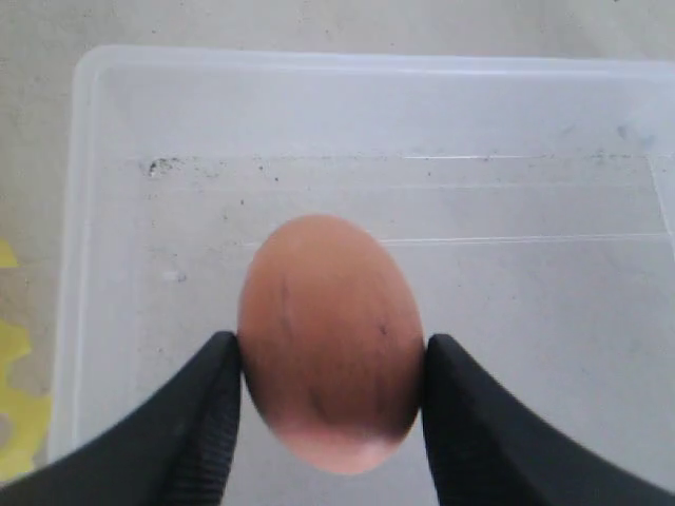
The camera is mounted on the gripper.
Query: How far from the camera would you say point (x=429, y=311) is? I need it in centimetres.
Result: 20.2 centimetres
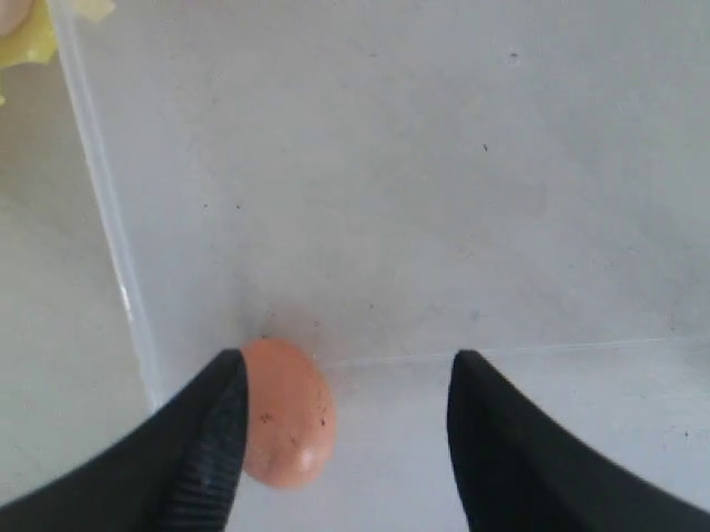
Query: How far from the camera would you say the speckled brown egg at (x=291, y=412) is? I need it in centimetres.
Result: 19.4 centimetres
